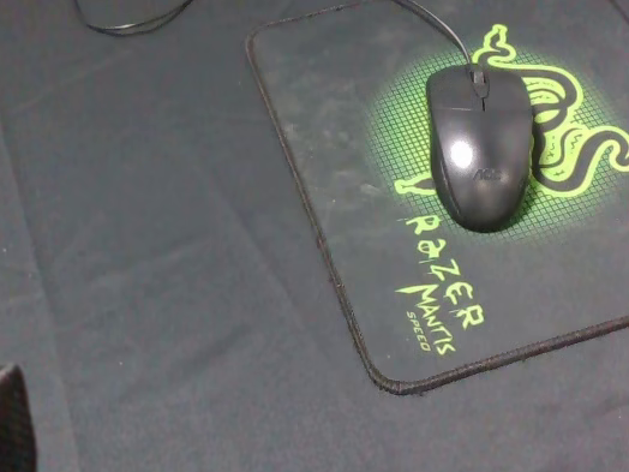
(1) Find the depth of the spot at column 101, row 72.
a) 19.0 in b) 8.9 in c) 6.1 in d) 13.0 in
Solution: a) 19.0 in
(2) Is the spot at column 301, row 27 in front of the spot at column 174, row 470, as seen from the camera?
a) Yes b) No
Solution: b) No
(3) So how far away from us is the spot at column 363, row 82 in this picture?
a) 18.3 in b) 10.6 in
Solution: a) 18.3 in
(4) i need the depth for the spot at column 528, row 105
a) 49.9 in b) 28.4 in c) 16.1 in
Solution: c) 16.1 in
